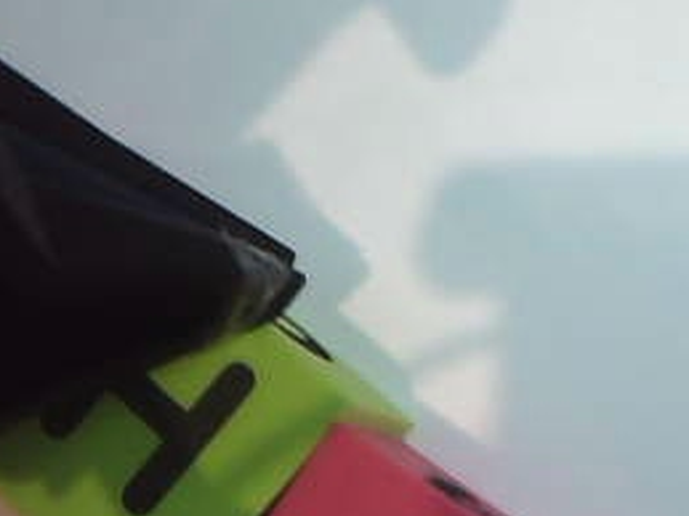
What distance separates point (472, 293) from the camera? About 25.0cm.
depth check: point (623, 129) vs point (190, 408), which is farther Point (623, 129).
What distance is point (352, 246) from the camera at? About 26.0cm.
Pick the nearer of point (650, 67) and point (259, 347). Point (259, 347).
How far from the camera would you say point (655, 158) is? About 24.7cm.
